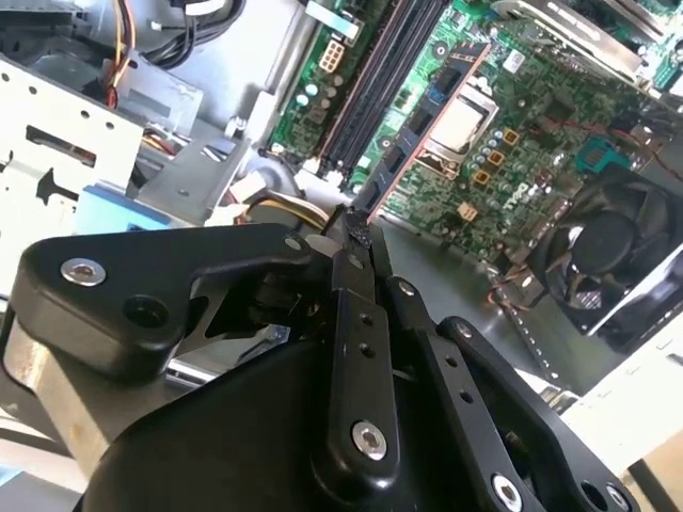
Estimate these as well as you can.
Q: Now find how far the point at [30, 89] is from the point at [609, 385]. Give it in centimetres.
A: 33.1
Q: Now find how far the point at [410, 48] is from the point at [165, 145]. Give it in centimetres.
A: 18.0
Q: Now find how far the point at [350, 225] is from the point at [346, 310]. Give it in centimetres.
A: 6.3
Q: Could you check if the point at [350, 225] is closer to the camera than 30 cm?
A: Yes.
